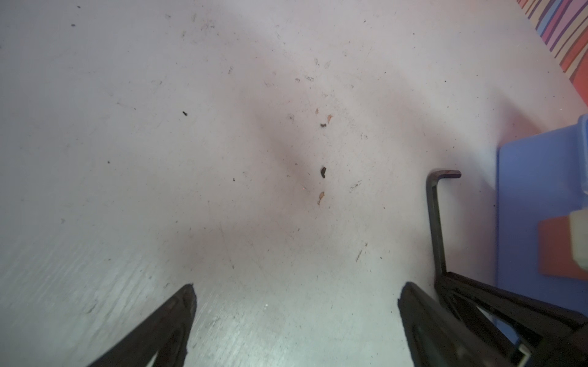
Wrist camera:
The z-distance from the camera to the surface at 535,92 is 333 mm.
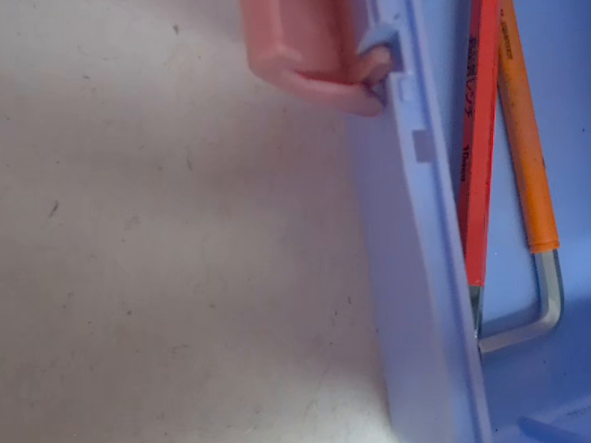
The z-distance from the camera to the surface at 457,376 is 103 mm.
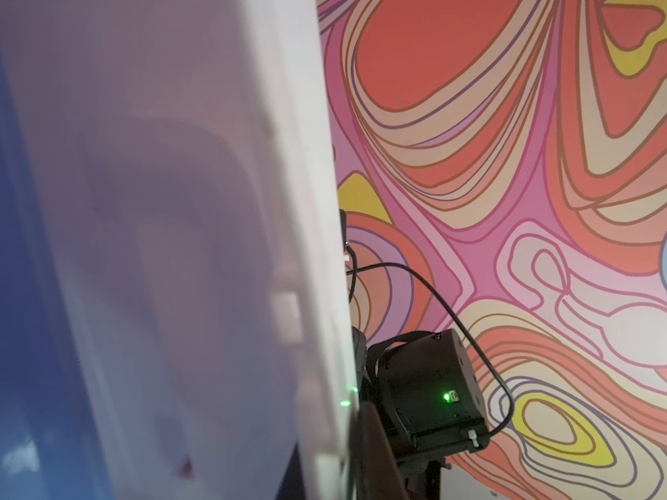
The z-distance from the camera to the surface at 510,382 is 532 mm.
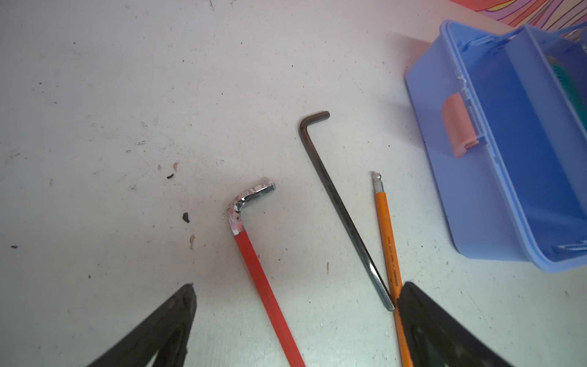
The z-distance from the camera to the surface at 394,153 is 259 mm.
